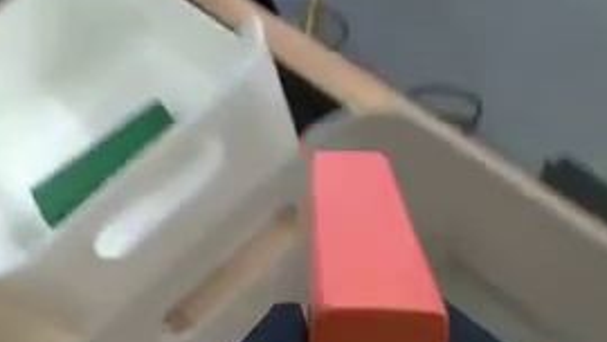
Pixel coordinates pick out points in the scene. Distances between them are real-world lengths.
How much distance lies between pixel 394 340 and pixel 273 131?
20.6cm

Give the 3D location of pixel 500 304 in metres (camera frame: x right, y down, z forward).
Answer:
(0.069, 0.047, 0.256)

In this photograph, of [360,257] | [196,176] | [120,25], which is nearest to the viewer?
[360,257]

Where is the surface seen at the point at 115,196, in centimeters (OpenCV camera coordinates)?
(-6.3, 0.9, 24.3)

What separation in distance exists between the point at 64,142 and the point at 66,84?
0.045 m

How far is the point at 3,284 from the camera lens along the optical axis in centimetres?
23.5

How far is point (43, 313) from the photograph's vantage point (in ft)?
0.874

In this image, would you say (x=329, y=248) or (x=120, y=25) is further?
(x=120, y=25)

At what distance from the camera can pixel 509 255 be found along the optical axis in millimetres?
227

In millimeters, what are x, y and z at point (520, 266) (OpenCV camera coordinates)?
(67, 30, 226)

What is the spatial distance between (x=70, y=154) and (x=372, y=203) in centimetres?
28.5

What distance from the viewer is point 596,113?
4.240 feet

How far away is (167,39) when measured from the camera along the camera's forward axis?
386mm

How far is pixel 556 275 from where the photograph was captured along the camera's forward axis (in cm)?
21.0

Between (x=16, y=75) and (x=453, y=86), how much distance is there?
1.133 m

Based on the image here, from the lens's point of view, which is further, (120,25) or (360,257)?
(120,25)

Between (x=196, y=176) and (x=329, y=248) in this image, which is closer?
(x=329, y=248)

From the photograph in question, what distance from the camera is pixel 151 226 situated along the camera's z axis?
26.3cm

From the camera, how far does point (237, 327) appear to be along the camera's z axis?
0.794 feet

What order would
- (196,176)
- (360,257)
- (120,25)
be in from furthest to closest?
(120,25) > (196,176) > (360,257)

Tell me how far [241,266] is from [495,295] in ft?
0.294

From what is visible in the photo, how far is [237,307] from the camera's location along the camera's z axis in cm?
23.8

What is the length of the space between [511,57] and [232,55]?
1.208m
